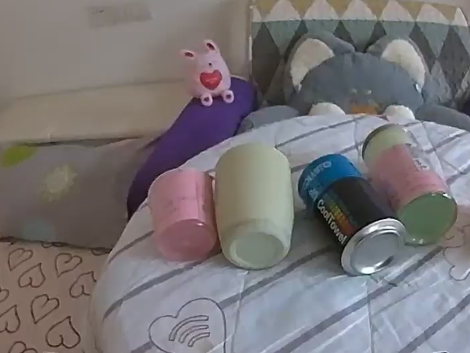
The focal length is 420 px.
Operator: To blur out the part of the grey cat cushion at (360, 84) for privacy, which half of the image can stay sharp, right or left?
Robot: left
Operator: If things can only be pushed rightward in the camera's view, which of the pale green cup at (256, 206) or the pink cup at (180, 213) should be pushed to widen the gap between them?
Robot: the pale green cup
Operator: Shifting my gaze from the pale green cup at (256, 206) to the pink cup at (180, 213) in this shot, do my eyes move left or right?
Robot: left
